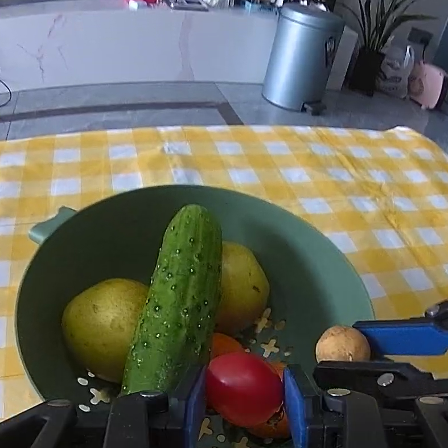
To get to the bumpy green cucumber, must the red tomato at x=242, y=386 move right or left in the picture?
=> left
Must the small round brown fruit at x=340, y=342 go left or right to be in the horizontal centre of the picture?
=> left
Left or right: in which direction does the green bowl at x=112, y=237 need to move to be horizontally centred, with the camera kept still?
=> right
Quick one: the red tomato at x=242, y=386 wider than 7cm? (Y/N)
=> N
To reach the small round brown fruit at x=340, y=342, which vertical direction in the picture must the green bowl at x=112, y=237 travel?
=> down
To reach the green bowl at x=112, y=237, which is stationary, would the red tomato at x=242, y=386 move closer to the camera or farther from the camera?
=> farther
